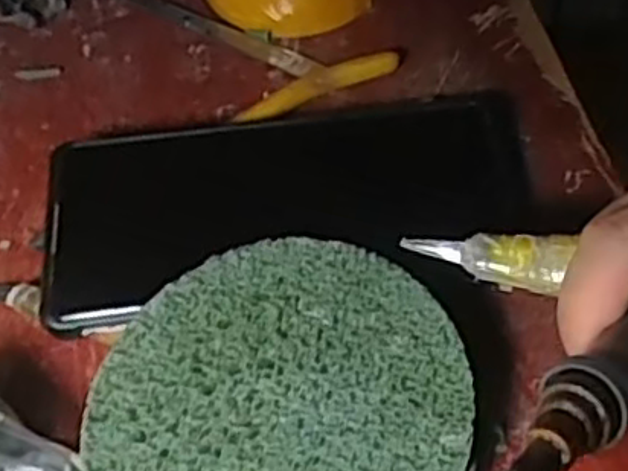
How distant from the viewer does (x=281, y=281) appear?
29.3 centimetres

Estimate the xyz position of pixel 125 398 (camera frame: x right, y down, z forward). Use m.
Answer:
(-0.053, 0.047, 0.282)

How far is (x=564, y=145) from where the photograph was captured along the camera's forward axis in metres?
0.354

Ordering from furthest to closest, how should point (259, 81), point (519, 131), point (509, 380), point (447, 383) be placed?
point (259, 81), point (519, 131), point (509, 380), point (447, 383)

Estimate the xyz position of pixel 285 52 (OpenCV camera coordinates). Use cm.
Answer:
(-1.2, -8.1, 40.5)

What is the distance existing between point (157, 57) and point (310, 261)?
16.3 centimetres

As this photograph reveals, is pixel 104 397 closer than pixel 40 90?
Yes

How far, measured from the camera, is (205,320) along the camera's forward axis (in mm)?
290

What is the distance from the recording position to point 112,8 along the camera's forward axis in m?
0.437

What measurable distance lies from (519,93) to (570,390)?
0.187 m

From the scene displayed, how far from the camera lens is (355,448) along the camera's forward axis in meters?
0.263

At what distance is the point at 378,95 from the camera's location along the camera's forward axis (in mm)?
382

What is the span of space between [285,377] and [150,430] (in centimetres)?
4.0

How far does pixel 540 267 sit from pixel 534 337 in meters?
0.048

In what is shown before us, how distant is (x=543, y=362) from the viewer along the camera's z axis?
11.83 inches

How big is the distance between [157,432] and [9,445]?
0.039 metres

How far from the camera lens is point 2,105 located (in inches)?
15.99

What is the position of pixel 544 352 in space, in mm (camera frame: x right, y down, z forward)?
(78, 40, 302)

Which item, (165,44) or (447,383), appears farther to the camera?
(165,44)

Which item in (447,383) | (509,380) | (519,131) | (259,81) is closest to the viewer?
(447,383)

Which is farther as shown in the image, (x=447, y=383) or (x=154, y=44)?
(x=154, y=44)

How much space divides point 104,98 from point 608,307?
9.65 inches

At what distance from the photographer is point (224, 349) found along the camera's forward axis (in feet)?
0.933
